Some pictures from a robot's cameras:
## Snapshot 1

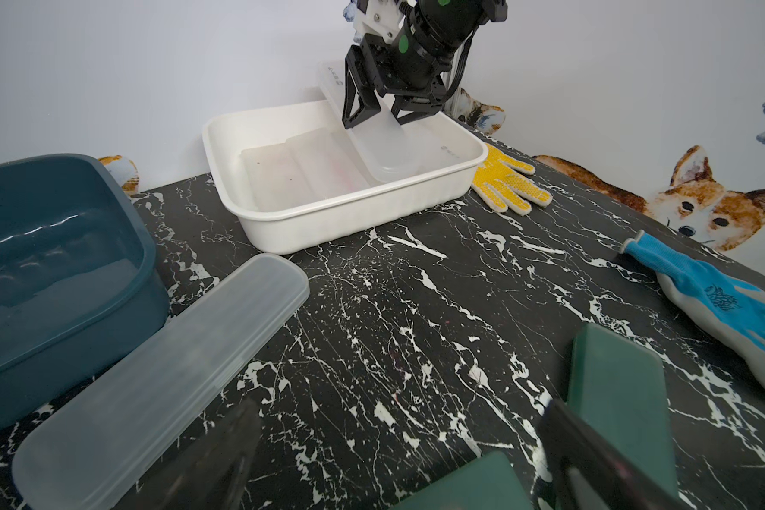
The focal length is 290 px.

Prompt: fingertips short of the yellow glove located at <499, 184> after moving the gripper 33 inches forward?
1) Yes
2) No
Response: 2

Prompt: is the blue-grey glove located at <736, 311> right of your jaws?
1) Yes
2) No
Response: 1

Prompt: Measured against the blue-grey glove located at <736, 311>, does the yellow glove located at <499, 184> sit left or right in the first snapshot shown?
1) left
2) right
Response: 1

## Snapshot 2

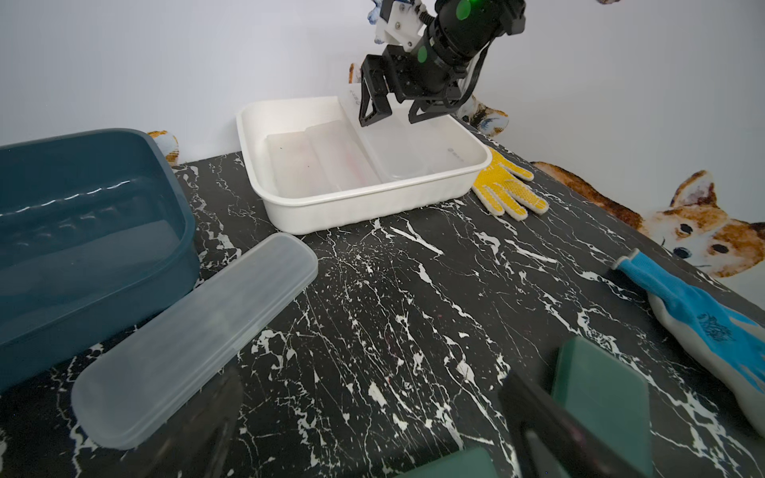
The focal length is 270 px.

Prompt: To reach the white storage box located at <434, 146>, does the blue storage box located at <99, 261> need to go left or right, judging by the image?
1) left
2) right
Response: 2

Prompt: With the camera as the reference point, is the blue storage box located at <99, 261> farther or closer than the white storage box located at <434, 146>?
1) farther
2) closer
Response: 2

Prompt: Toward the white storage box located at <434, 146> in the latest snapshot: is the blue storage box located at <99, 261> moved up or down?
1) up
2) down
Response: 1

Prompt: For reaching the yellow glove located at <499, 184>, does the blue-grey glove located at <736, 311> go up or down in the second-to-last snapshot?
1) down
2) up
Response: 2

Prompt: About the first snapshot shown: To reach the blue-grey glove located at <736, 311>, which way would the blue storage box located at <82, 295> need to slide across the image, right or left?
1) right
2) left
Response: 1

